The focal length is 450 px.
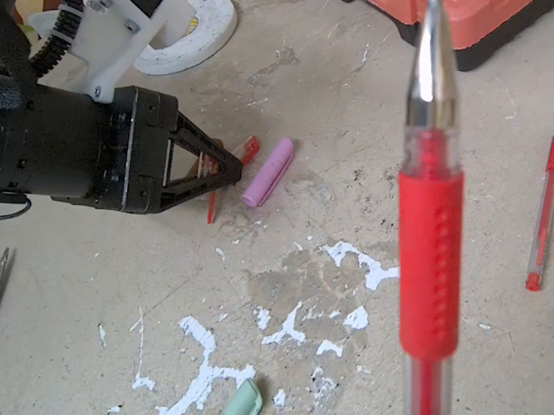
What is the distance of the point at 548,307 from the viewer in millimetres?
230

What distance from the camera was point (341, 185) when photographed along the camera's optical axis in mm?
344

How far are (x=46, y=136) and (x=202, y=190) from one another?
9.9 centimetres

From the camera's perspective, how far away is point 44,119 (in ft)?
0.90

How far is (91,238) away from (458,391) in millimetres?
306

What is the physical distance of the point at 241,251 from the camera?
1.138 feet

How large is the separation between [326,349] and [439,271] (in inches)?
8.79

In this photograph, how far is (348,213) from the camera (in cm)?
32.7

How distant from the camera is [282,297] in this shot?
0.31 m

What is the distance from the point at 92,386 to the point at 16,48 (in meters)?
0.20

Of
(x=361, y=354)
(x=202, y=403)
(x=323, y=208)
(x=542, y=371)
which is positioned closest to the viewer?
(x=542, y=371)

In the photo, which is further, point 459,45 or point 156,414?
point 459,45

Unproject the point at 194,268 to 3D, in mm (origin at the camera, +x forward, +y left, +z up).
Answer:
(356, 53, -41)

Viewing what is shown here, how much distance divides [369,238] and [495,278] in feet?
0.29

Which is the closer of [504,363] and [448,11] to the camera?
[504,363]

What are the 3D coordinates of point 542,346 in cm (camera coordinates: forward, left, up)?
(22.1, -14.4, -7.3)

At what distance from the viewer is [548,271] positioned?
241 millimetres

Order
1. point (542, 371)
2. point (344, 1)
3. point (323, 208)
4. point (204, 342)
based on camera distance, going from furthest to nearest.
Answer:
point (344, 1) > point (323, 208) > point (204, 342) > point (542, 371)

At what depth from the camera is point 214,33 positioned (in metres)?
0.52

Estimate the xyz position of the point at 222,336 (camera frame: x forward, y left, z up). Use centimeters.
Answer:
(31.4, 3.0, -7.7)

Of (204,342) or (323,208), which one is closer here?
(204,342)

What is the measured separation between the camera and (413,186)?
0.07 meters

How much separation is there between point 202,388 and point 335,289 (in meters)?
0.10
